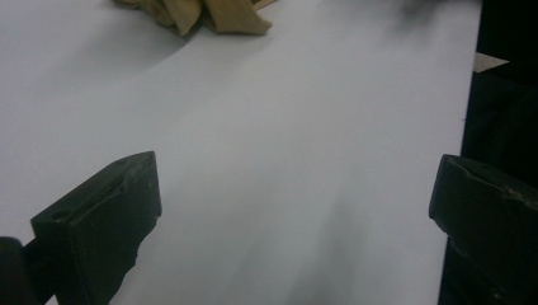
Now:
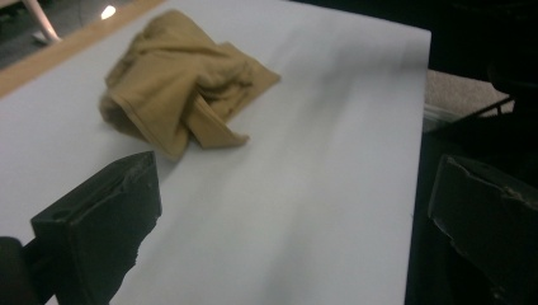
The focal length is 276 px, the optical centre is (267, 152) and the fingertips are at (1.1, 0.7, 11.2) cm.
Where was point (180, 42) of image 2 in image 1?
out of view
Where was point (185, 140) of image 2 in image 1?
[197, 15]
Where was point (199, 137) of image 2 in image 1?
[215, 17]
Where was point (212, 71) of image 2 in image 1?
out of view
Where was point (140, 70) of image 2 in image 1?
out of view
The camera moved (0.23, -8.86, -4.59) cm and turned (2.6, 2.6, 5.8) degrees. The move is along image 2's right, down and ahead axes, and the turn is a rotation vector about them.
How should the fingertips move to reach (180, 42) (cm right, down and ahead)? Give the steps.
In image 1: out of view, so can't triangulate
Depth ~ 31.5 cm
Right of the camera = (x - centre x) * depth / focal length = (180 - 267) * 31.5 / 276 = -9.9 cm
Down from the camera = (y - centre y) * depth / focal length = (42 - 152) * 31.5 / 276 = -12.6 cm
Offset = (right, down, depth) - fingertips = (-9.9, -12.6, 31.5) - (1.1, 0.7, 11.2) = (-11.0, -13.3, 20.3) cm
Between the fingers? no
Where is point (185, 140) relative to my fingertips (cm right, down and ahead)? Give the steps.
In image 1: (197, 15)
Lens distortion: small
Corrected for the turn = (197, 15) rotated by (-2.6, -2.6, -5.8) degrees = (172, 37)
Shift in y = 37 - 140 = -103 px
Pixels from centre = 37 - 152 = -115 px
Depth = (focal length * move down - pixels from centre * move ahead) / shift = (276 * (-8.86) - (-115) * (-4.59)) / (-103) = (-2445.36 - 527.85) / (-103) = -2973.21 / (-103) = 28.9 cm
Right of the camera = (x - centre x) * depth / focal length = (185 - 267) * 28.9 / 276 = -8.6 cm
Down from the camera = (y - centre y) * depth / focal length = (140 - 152) * 28.9 / 276 = -1.3 cm
Offset = (right, down, depth) - fingertips = (-8.6, -1.3, 28.9) - (1.1, 0.7, 11.2) = (-9.7, -2.0, 17.7) cm
Between the fingers? no
